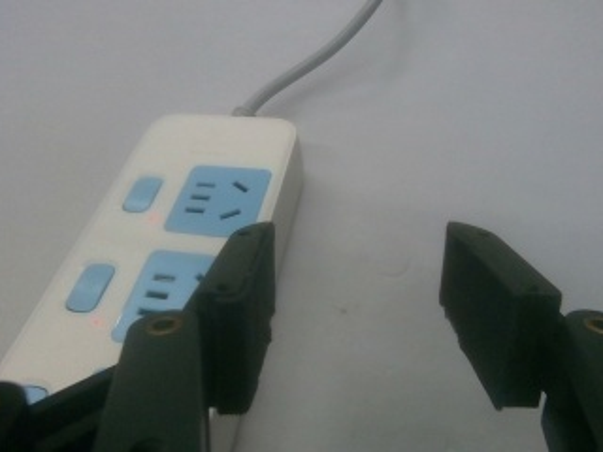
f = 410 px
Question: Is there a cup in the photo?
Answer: No, there is no cup in view.

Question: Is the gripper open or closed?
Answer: It is open.

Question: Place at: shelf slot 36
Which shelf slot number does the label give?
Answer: Slot 36

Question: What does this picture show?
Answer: A dark two-fingered gripper is held over a pale surface, next to a white power strip with blue sockets and switches and a grey cord.

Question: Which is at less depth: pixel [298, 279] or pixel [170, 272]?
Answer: pixel [170, 272]

